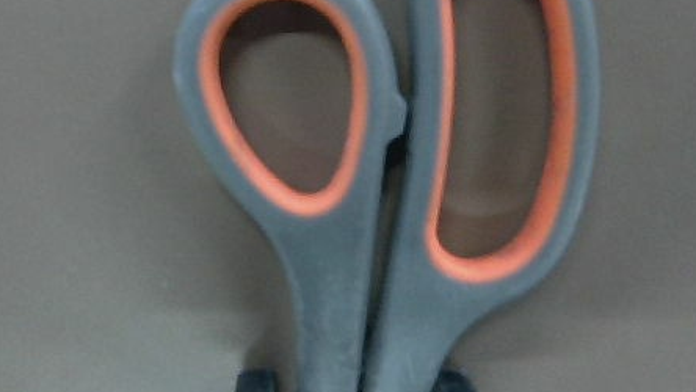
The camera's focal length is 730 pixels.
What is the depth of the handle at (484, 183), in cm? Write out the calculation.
Physical size ≈ 3.6 cm
Opposite edges: (408, 174), (584, 195)
Apparent size = √((584 − 408)² + (195 − 174)²) = 177 px
Distance = focal length × physical size ÷ apparent size = 730 × 3.6 ÷ 177 = 14.8 cm
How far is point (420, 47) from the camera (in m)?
0.139
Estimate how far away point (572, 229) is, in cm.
14.6
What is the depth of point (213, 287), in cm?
15.2
